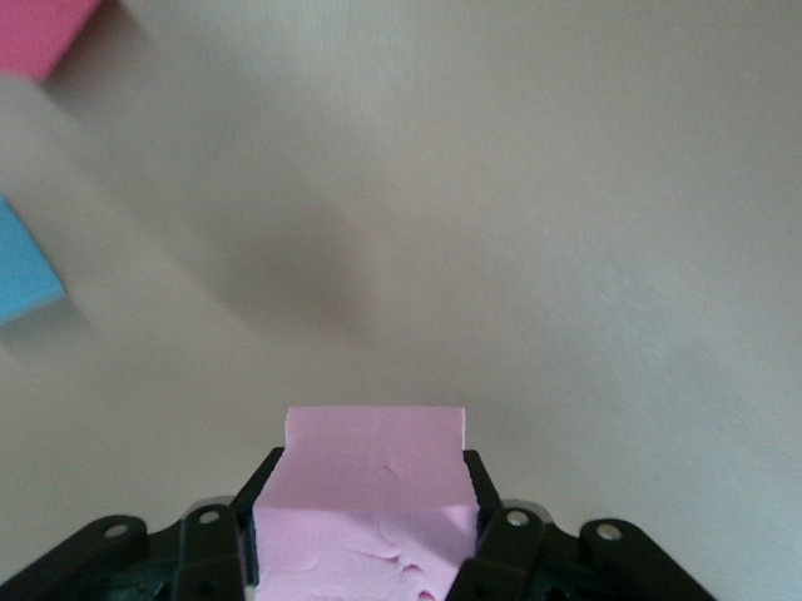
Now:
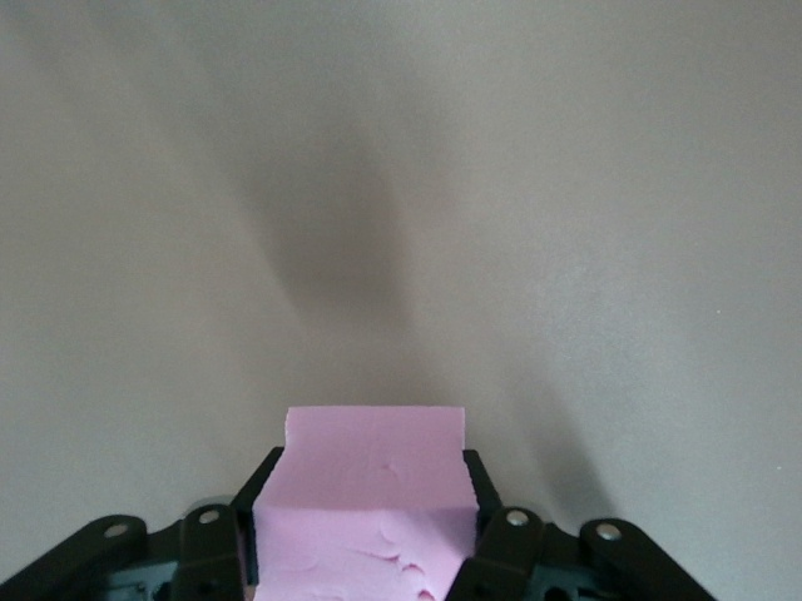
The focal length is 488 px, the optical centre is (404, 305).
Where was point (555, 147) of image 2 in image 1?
[557, 345]
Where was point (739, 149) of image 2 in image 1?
[709, 304]
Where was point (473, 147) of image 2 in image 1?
[489, 365]
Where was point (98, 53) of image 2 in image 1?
[165, 384]
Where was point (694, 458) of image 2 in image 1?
[762, 535]
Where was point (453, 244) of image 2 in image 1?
[497, 437]
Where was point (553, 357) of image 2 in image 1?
[610, 493]
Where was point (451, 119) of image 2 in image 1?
[465, 351]
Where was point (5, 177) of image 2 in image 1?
[115, 489]
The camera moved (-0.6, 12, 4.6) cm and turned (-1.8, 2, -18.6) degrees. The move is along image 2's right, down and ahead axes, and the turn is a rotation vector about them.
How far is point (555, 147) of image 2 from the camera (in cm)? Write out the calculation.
Match in image 1: (557, 345)
Lens distortion: small
Without the rotation = (557, 345) rotated by (1.8, -2, 18.6) degrees = (520, 373)
Parallax in y = 373 - 147 = 226 px
Pixels from centre = 373 - 305 = 68 px
Depth = (focal length * move down - pixels from centre * move ahead) / parallax = (488 * 12 - 68 * 4.6) / 226 = (5856 - 312.8) / 226 = 5543.2 / 226 = 24.5 cm
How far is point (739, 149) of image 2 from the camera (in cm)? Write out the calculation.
Match in image 1: (709, 304)
Lens distortion: small
Without the rotation = (709, 304) rotated by (1.8, -2, 18.6) degrees = (673, 382)
Parallax in y = 382 - 149 = 233 px
Pixels from centre = 382 - 305 = 77 px
Depth = (focal length * move down - pixels from centre * move ahead) / parallax = (488 * 12 - 77 * 4.6) / 233 = (5856 - 354.2) / 233 = 5501.8 / 233 = 23.6 cm
